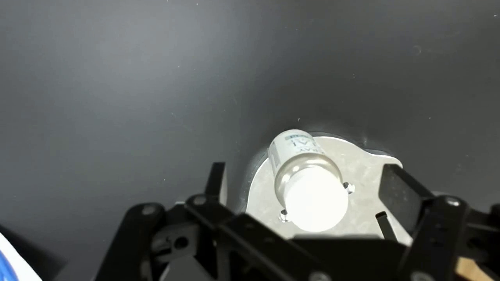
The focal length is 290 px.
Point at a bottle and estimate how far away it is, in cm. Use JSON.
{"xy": [311, 193], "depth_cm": 18.4}
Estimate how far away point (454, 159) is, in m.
0.312
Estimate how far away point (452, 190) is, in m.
0.322
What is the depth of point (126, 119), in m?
0.299
